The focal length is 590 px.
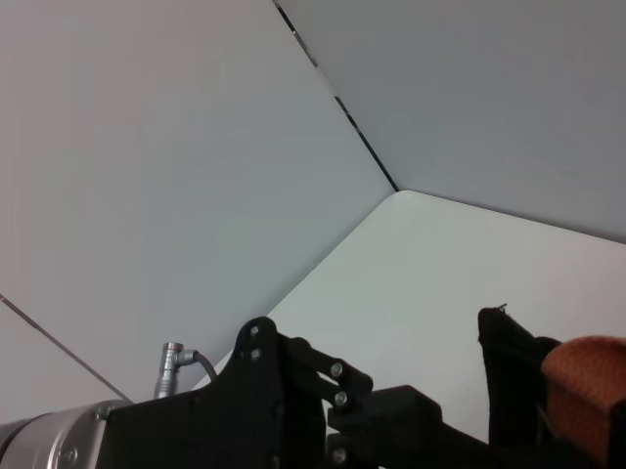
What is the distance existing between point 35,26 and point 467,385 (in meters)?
0.488

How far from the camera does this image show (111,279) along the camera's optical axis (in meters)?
0.634

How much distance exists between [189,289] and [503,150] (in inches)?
14.70

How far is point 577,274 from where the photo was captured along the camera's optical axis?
474 mm

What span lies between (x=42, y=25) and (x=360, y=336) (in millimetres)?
414

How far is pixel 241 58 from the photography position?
647 mm

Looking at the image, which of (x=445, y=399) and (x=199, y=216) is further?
(x=199, y=216)

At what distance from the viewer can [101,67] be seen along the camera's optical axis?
1.906ft

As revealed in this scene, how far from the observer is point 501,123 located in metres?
0.505

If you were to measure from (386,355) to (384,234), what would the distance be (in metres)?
0.185

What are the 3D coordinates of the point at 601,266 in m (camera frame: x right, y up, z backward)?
(0.219, -0.024, -0.466)

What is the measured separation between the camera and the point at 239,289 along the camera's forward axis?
0.712 metres

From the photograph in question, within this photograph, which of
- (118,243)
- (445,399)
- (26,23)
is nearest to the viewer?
(445,399)

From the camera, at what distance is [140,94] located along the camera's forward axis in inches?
23.80

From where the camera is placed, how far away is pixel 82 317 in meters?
0.628

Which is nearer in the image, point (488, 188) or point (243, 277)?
point (488, 188)

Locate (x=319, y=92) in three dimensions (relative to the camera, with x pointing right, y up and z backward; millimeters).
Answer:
(0, 171, -705)

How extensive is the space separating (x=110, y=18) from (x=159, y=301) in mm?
298

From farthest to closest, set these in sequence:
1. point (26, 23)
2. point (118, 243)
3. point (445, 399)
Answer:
point (118, 243)
point (26, 23)
point (445, 399)

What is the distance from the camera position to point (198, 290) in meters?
0.686

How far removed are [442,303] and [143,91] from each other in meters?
0.364

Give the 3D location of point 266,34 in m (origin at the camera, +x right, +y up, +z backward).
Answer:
(-0.059, 0.222, -0.656)

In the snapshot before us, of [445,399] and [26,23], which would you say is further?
[26,23]
